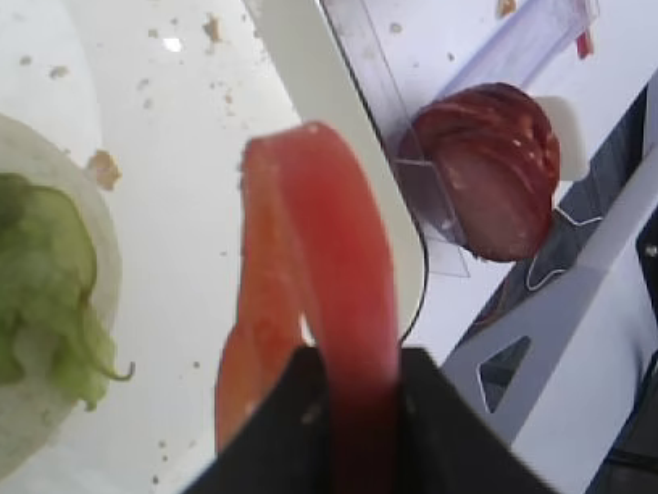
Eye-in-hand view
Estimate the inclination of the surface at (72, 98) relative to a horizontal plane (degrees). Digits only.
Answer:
2
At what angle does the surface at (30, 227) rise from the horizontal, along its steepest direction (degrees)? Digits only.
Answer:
11
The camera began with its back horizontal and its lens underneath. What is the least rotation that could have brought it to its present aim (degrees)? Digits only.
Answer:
48
